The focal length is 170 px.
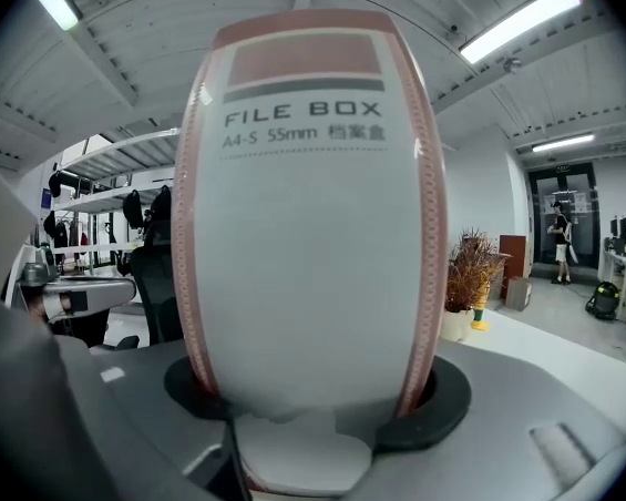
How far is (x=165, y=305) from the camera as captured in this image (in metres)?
0.656

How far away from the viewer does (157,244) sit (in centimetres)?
65.4

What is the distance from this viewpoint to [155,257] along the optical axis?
64.5 centimetres

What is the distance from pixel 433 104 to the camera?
1.484m

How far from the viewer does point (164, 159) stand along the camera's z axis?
46.51 inches

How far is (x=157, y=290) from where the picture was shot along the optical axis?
64.0 centimetres

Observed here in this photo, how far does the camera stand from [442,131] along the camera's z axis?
2.004 m
